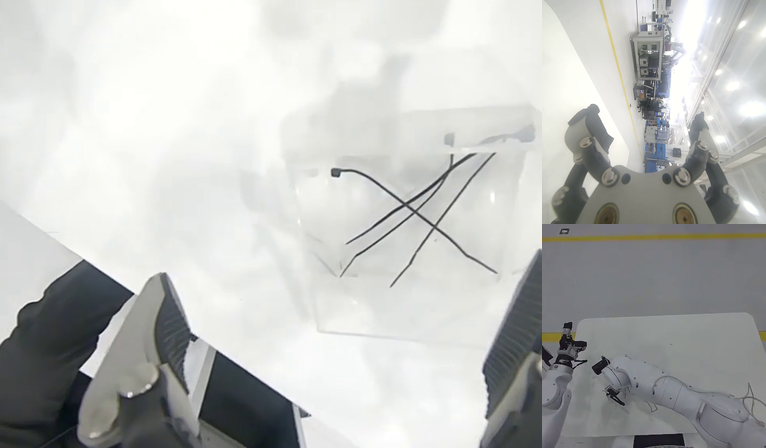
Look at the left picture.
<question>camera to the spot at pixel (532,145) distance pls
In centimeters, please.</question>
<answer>About 12.6 centimeters</answer>
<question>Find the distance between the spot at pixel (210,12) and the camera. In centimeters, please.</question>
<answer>About 15.3 centimeters</answer>
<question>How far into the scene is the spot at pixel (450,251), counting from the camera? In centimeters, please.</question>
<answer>About 16.2 centimeters</answer>
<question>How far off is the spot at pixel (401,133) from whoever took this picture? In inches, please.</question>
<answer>About 5.7 inches</answer>
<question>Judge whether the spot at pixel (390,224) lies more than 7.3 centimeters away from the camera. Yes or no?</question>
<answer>Yes</answer>
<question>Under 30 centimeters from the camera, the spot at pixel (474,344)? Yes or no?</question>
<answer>Yes</answer>
